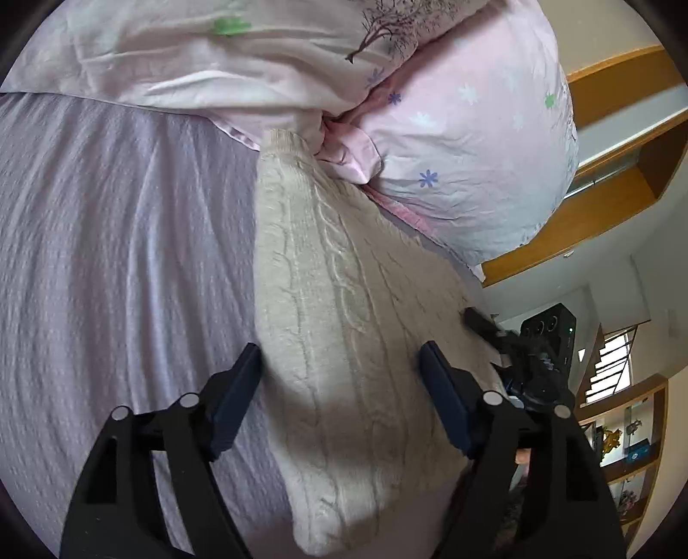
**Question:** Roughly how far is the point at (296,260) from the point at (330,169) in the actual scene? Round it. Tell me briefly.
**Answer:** I'd say 5 inches.

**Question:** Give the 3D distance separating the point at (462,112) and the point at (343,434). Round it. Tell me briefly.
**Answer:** The distance is about 11 inches.

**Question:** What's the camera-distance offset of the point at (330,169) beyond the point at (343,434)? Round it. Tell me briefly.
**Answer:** Estimated 5 inches.

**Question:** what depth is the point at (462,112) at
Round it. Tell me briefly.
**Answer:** It's about 8 inches away.

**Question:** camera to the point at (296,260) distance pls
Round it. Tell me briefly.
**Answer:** 5 inches or so.

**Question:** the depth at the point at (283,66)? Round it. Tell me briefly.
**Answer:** About 5 inches.

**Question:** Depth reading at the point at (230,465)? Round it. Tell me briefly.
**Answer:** 4 inches or so.

